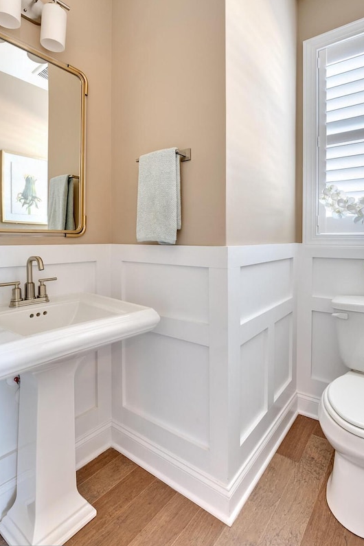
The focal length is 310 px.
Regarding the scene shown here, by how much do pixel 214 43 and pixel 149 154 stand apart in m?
0.51

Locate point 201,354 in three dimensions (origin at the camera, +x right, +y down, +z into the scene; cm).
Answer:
(8, 35, 134)

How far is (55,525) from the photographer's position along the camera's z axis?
1199 millimetres

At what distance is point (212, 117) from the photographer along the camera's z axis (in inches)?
47.2

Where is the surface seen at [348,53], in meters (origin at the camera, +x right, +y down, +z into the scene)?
(0.98, -1.29, 1.72)

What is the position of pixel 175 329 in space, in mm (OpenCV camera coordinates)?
(-30, 250, 1404)

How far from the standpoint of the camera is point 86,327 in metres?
0.99

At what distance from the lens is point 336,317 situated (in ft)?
5.54

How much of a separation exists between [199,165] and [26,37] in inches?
36.9

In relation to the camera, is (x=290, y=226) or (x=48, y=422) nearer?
(x=48, y=422)

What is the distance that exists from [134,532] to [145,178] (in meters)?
1.43

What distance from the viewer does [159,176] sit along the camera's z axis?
1.32 metres

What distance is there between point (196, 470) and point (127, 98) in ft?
5.91

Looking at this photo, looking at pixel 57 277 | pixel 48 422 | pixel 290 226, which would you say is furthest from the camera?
pixel 290 226

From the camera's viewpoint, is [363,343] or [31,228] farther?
[363,343]

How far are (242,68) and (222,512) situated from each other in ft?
6.09

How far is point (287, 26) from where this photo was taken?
1726 millimetres

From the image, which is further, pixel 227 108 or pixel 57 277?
pixel 57 277

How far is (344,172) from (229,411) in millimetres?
1475

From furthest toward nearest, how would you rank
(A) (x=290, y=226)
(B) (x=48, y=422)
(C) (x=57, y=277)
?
(A) (x=290, y=226) → (C) (x=57, y=277) → (B) (x=48, y=422)

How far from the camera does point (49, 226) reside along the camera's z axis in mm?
1382

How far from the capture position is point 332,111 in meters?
1.79

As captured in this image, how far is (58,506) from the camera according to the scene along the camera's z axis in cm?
122
